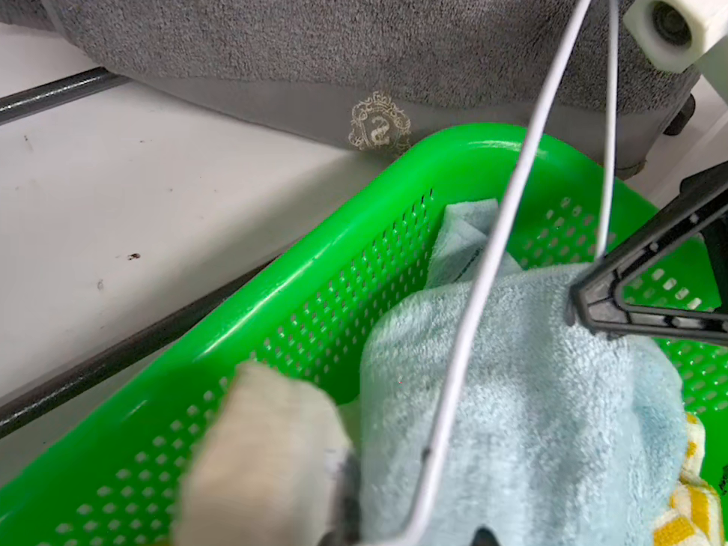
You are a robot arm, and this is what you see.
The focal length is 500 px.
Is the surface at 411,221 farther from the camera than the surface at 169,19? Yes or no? no
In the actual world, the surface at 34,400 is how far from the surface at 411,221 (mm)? 205 millimetres
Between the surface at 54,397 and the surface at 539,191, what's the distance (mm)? 272 millimetres
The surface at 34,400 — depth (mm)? 267 millimetres
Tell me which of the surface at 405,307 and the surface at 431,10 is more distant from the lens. the surface at 431,10
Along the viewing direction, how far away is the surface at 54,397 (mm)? 269 millimetres
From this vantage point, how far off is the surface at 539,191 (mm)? 272 millimetres
